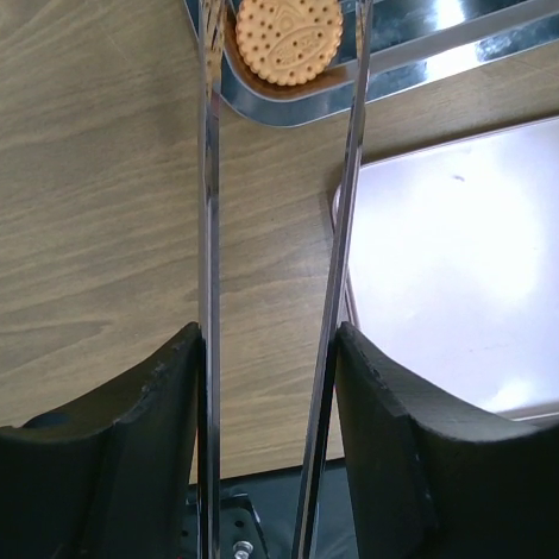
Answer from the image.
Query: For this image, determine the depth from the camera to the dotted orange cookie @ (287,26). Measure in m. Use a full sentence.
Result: The camera depth at the dotted orange cookie @ (287,26) is 0.208 m.
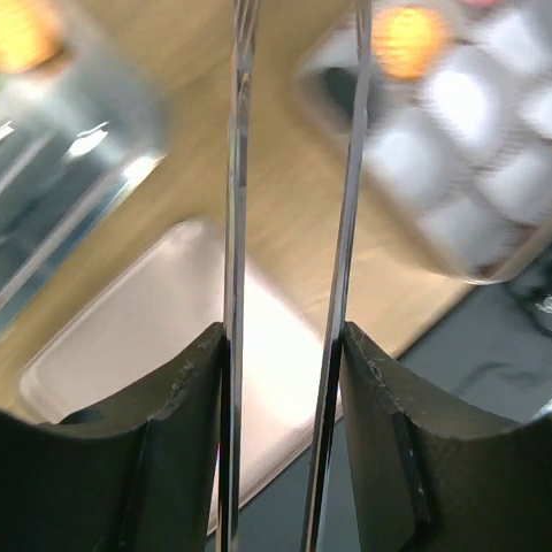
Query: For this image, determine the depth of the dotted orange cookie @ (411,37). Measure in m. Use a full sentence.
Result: The camera depth at the dotted orange cookie @ (411,37) is 0.307 m.
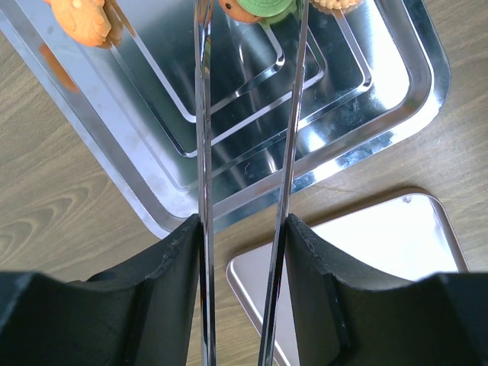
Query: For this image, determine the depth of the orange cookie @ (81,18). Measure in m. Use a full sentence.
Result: The camera depth at the orange cookie @ (81,18) is 0.210 m.
